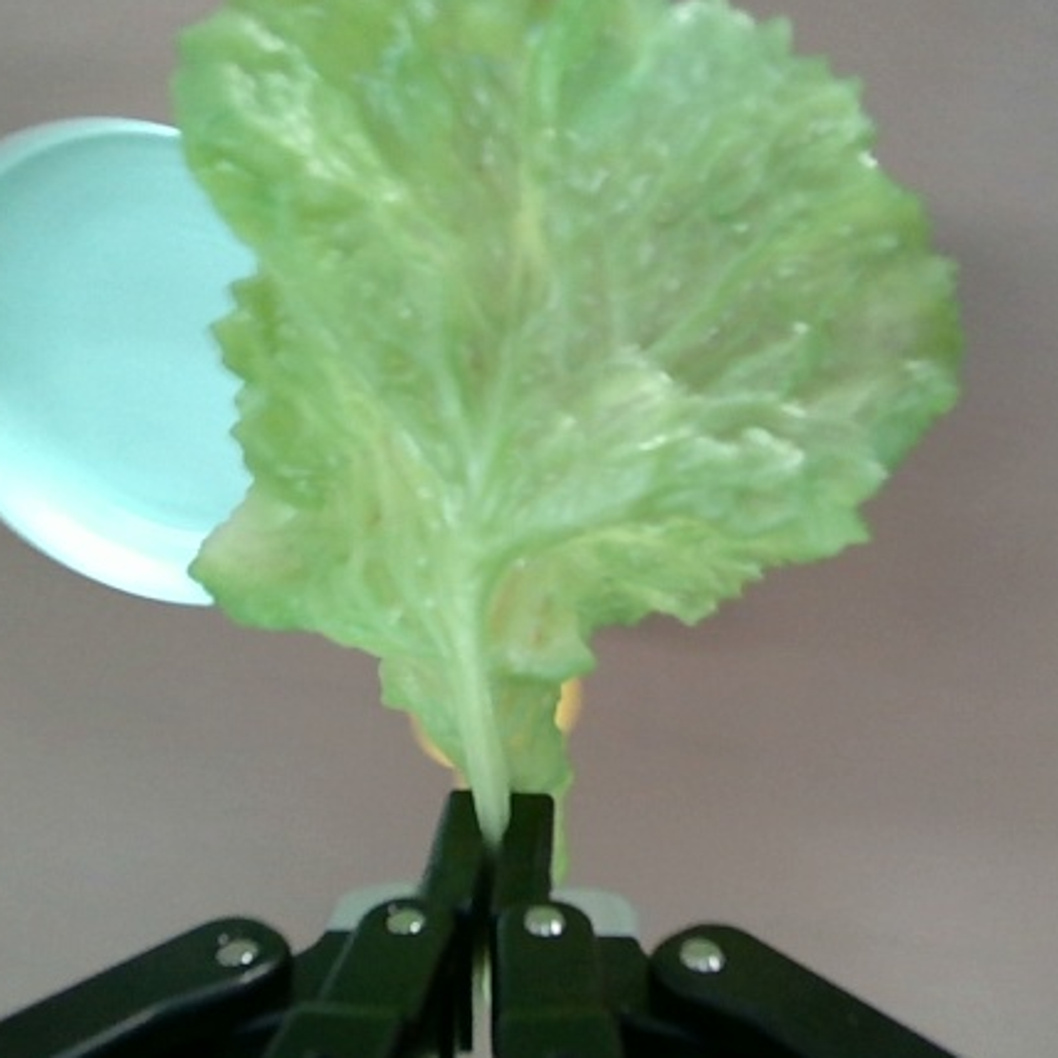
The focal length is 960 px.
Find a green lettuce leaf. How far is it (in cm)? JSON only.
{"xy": [592, 327], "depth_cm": 15.4}
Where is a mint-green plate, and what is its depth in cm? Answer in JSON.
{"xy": [70, 270], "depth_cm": 37.9}
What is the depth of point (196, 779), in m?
0.498
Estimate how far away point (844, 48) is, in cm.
34.2
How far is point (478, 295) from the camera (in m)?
0.152
